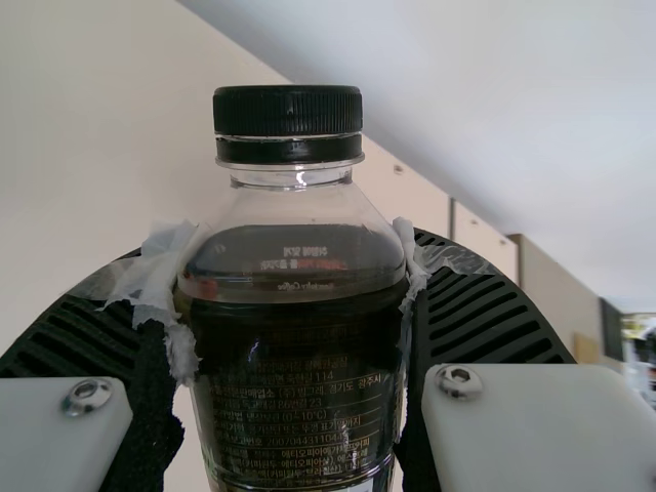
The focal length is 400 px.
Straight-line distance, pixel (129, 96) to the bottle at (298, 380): 32.8cm.
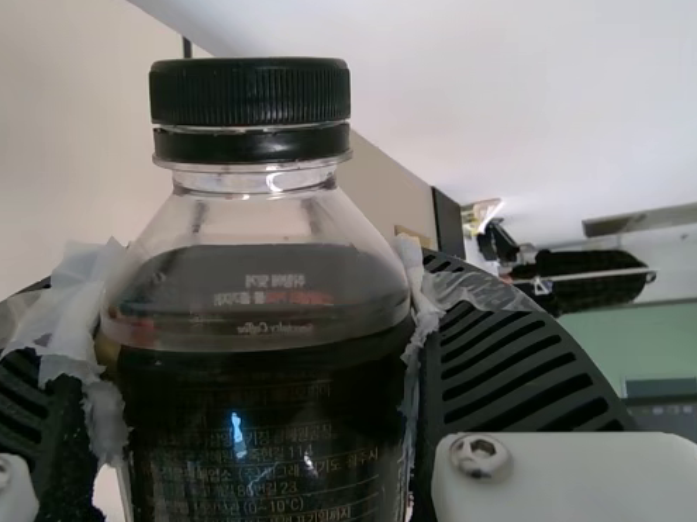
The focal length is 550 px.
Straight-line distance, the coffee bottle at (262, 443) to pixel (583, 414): 4.8cm.
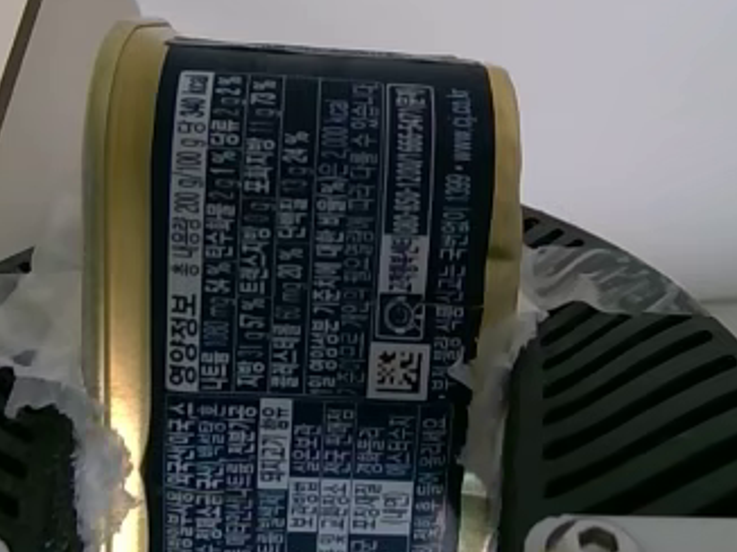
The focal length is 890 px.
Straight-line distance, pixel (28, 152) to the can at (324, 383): 91.7cm.
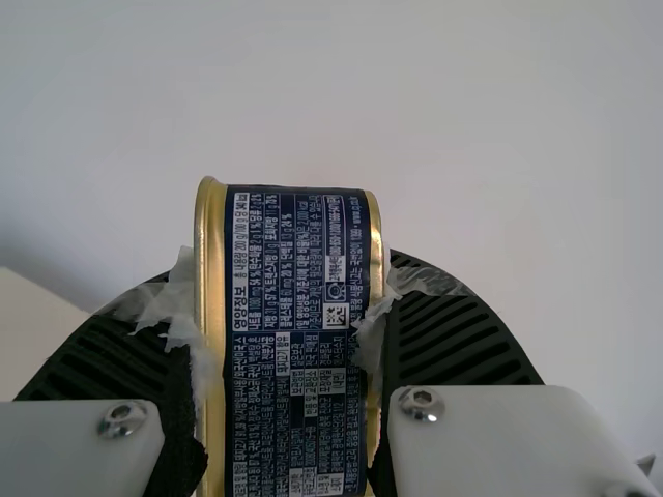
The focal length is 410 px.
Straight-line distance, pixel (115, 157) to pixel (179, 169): 6.9cm.
